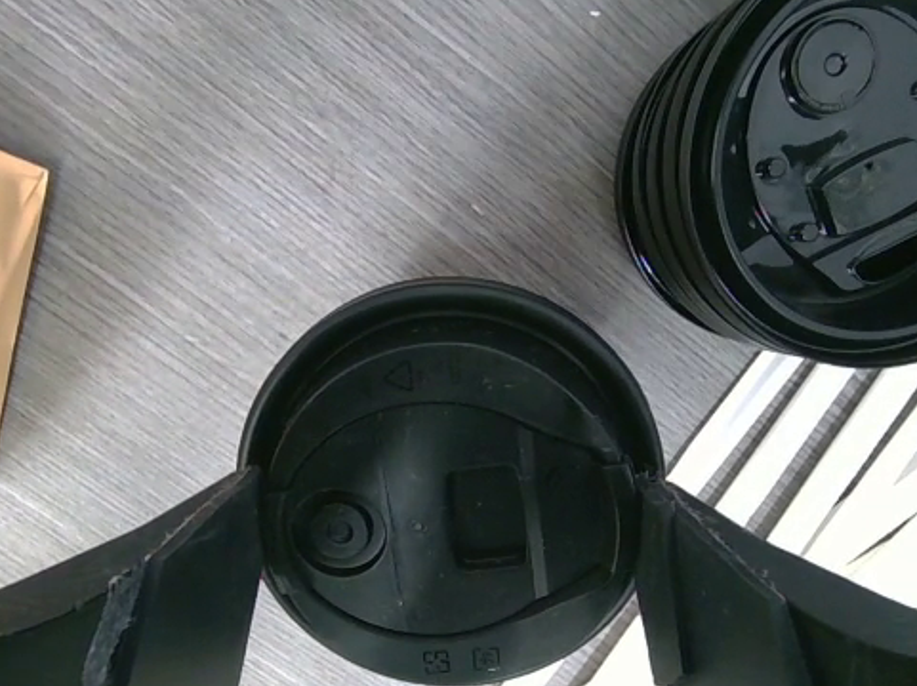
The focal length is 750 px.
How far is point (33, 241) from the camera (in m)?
0.226
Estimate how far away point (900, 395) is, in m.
0.234
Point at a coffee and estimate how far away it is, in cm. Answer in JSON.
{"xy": [427, 439], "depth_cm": 13.4}
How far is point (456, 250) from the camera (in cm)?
23.0
